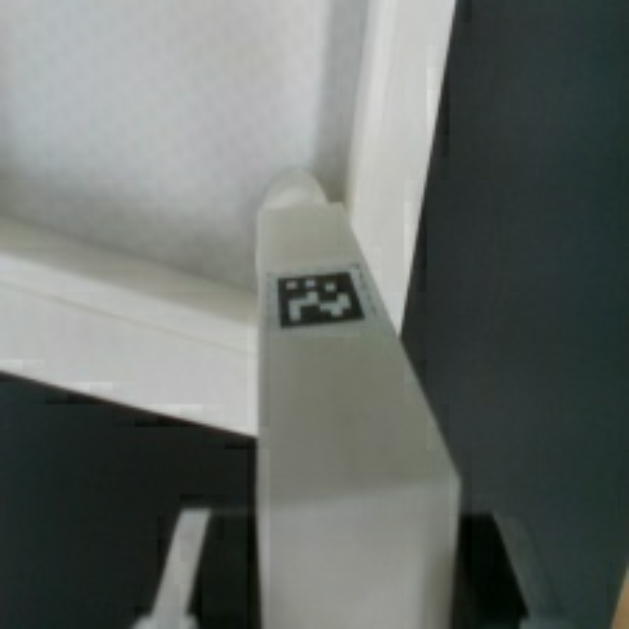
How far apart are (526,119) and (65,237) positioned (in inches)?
7.84

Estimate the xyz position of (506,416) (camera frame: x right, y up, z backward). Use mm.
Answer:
(95, -31, -224)

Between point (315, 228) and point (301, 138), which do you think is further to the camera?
point (301, 138)

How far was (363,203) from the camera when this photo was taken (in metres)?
0.169

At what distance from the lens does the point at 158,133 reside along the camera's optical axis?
0.598 feet

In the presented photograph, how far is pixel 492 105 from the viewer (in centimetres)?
19.5

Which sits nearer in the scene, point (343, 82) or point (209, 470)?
point (343, 82)

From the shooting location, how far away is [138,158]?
183 millimetres

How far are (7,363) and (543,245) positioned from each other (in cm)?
23.0

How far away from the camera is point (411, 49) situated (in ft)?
0.525

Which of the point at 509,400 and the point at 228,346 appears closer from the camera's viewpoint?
the point at 228,346

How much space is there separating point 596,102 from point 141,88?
19.6cm

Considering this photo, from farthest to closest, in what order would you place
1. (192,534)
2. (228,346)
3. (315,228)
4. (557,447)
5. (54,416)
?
1. (557,447)
2. (54,416)
3. (228,346)
4. (315,228)
5. (192,534)

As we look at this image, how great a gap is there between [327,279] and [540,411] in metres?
0.157

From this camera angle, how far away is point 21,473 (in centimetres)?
20.9

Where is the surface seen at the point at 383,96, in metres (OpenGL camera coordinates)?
(0.023, 0.044, -0.162)

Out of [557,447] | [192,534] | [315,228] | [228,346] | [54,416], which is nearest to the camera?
[192,534]

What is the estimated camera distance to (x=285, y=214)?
0.497ft

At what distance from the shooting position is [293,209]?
0.509 ft

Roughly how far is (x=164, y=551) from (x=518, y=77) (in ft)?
0.683

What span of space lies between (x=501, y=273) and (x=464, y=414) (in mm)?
43

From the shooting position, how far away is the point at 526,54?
0.630ft

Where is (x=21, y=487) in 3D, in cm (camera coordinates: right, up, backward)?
(-14.1, -4.7, -21.0)
